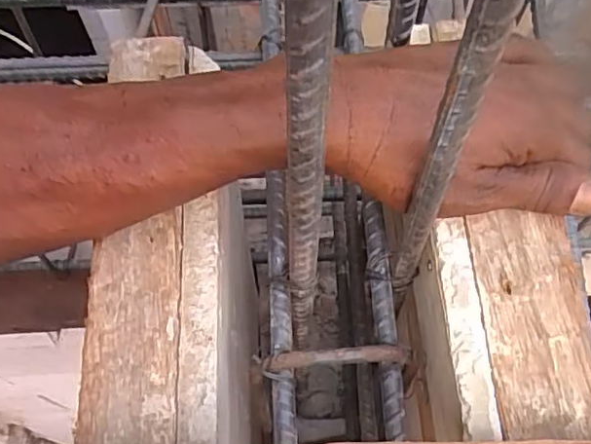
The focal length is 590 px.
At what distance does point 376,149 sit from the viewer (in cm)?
24.6

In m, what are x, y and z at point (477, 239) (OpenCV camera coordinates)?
(0.085, 0.008, 0.271)

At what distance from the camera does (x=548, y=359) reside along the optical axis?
0.24 meters

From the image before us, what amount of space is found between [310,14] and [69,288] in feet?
2.03

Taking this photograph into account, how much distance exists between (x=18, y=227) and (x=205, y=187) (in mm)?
82

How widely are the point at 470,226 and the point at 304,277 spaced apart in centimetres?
8.4

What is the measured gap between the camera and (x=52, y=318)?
704 mm

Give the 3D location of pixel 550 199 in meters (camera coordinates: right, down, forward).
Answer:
(0.113, -0.010, 0.260)

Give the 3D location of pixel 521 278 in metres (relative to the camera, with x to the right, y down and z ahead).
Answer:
(0.102, 0.026, 0.260)

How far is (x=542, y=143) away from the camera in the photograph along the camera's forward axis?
0.26 metres

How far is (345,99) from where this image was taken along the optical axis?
0.24 metres

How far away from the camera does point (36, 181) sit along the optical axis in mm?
251

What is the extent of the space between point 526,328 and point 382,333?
76 mm

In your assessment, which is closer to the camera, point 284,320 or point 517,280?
point 517,280

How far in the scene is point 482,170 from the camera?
0.820 feet

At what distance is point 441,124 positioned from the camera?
0.652 ft

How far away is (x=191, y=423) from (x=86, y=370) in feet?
0.17

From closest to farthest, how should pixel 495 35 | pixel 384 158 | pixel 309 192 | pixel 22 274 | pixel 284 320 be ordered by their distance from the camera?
pixel 495 35 < pixel 309 192 < pixel 384 158 < pixel 284 320 < pixel 22 274

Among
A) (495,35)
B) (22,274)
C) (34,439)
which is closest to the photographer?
(495,35)

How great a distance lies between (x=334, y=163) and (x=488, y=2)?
0.11 meters

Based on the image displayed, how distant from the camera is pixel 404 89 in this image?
24.9 cm

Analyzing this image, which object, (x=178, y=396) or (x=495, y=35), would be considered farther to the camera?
(x=178, y=396)

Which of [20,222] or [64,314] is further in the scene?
[64,314]
